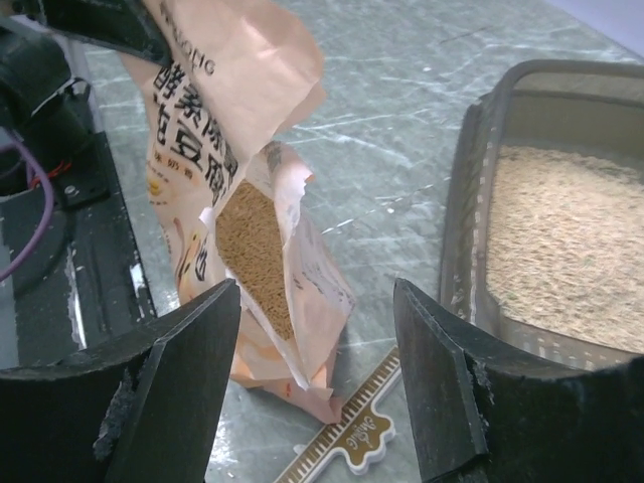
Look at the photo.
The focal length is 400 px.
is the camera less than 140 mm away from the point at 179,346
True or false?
true
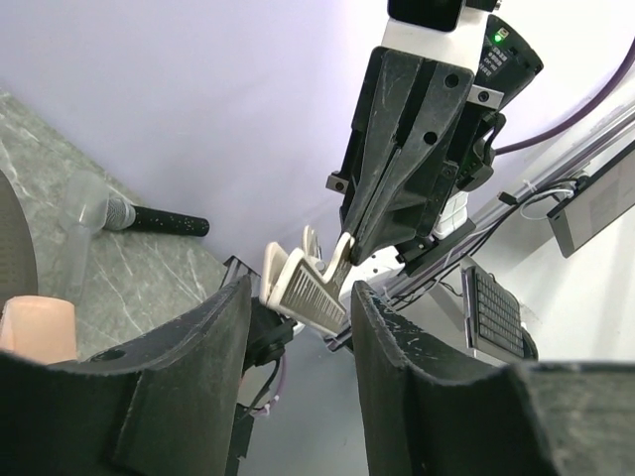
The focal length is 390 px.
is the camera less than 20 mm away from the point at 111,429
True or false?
false
